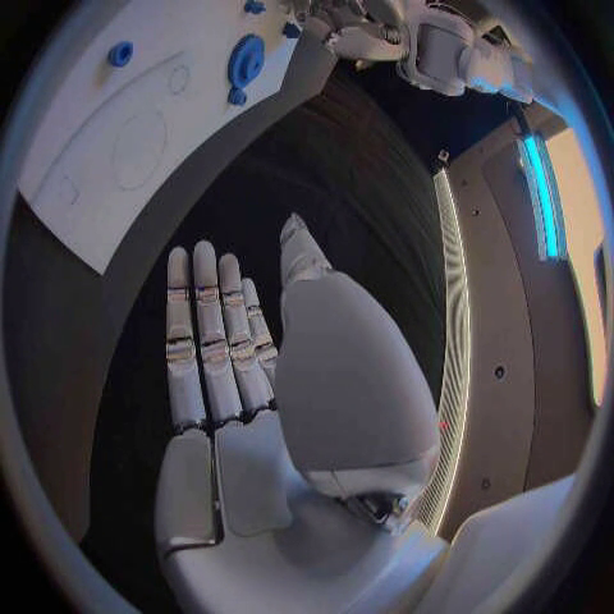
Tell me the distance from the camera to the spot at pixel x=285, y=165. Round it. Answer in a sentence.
Along the camera's viewing axis, the spot at pixel x=285, y=165 is 78cm out.
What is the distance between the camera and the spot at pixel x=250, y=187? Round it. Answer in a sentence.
The camera is separated from the spot at pixel x=250, y=187 by 67cm.
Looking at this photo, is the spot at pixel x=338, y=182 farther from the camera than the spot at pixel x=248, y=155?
yes
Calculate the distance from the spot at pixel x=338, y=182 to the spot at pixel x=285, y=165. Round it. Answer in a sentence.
The vector from the spot at pixel x=338, y=182 to the spot at pixel x=285, y=165 has a length of 33cm.
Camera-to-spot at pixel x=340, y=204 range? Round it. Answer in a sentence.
Measured from the camera, the spot at pixel x=340, y=204 is 88cm away.
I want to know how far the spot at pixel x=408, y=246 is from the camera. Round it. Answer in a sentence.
In this image, the depth of the spot at pixel x=408, y=246 is roughly 110cm.
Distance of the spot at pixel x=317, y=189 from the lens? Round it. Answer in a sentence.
From the lens, the spot at pixel x=317, y=189 is about 83cm away.
